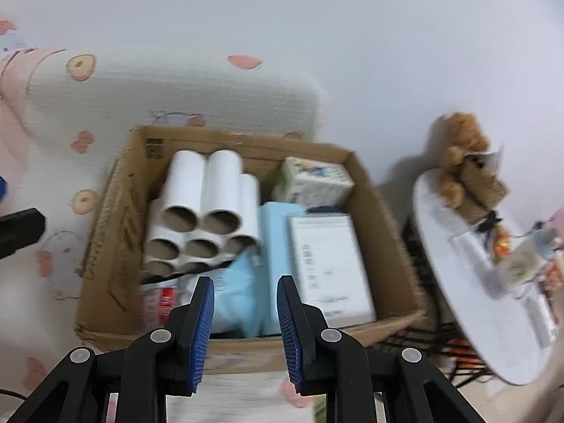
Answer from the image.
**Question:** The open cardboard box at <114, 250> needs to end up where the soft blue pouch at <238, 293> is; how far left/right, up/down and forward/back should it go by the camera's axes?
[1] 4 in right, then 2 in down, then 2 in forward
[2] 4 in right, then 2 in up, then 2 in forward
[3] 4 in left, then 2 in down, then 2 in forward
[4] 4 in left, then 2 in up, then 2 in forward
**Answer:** 1

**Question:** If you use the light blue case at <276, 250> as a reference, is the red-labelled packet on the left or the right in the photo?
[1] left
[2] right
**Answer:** 1

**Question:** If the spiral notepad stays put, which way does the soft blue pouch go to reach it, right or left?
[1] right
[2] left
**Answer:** 1

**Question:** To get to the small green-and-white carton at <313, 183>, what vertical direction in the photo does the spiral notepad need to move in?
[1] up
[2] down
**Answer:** 1

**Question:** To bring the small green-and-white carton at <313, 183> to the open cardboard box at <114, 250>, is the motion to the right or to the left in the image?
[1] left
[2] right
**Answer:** 1

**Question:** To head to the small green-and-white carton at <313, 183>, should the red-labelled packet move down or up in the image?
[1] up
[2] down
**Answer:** 1

